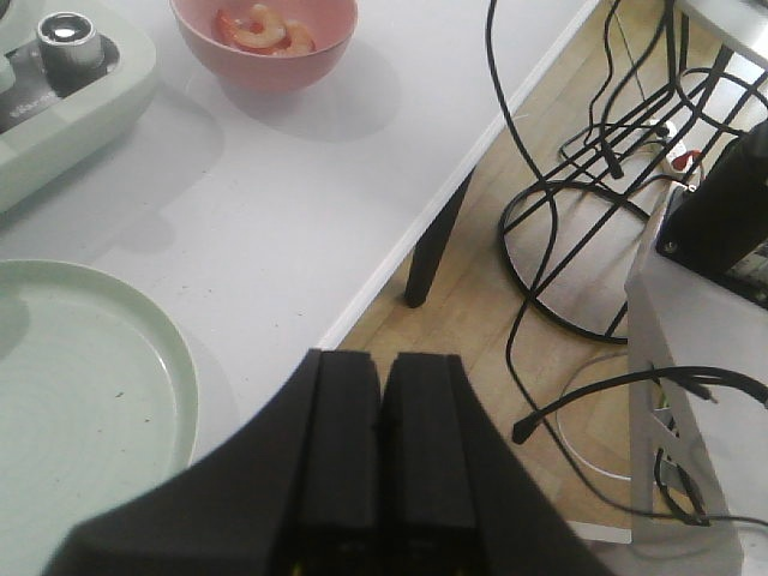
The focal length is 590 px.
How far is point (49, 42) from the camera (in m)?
0.334
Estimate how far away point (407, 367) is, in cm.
10.7
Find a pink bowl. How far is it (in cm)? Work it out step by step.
Location: (292, 75)
Endpoints: (189, 46), (346, 46)
Apparent size = 346 - 189 = 157 px
Physical size ~ 10.7 cm
Depth = focal length * physical size / apparent size = 590 * 10.7 / 157 = 40.2 cm
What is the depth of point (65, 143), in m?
0.336
